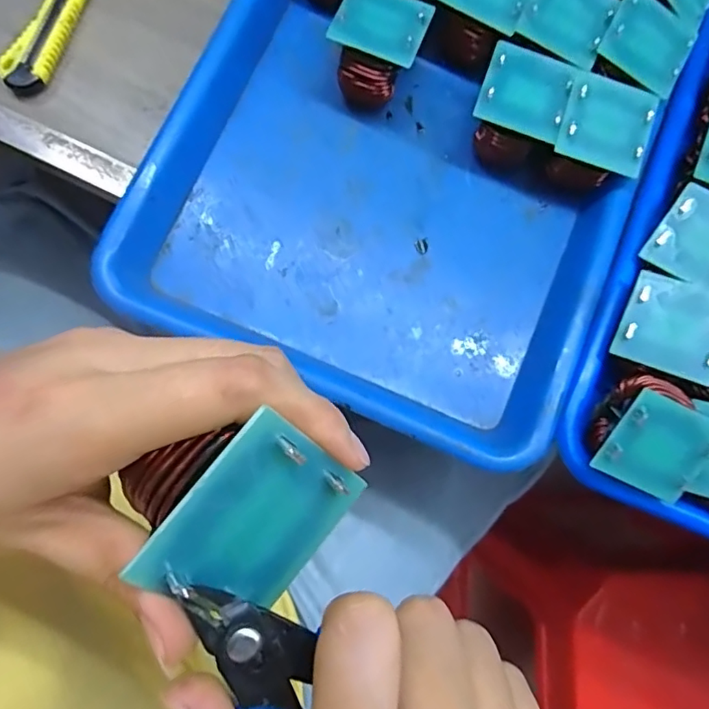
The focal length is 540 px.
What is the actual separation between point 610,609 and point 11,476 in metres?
0.560

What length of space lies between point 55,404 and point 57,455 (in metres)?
0.011

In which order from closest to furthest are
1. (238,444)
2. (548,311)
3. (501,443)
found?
1. (238,444)
2. (501,443)
3. (548,311)

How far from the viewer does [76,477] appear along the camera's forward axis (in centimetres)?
11.7

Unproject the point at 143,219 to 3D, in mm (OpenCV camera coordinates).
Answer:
(-111, -71, 283)

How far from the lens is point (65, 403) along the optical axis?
116mm

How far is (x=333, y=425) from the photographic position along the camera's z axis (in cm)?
13.1

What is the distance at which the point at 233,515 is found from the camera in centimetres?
12.4

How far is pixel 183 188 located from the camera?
29.9 centimetres

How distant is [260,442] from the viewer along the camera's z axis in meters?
0.121

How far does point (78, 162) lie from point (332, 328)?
0.583 ft

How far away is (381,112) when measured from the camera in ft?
1.065

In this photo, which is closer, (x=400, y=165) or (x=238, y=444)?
(x=238, y=444)

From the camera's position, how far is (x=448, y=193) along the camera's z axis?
0.318m

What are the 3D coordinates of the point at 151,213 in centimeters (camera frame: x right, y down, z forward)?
(-10.8, -7.5, 28.4)

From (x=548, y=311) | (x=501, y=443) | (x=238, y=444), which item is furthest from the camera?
(x=548, y=311)

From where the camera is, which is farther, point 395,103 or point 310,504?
point 395,103

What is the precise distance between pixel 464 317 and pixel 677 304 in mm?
105

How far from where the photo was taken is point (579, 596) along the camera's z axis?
538mm

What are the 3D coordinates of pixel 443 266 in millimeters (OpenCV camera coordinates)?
(52, -51, 311)

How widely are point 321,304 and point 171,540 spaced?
201mm

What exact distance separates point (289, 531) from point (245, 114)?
26.6cm
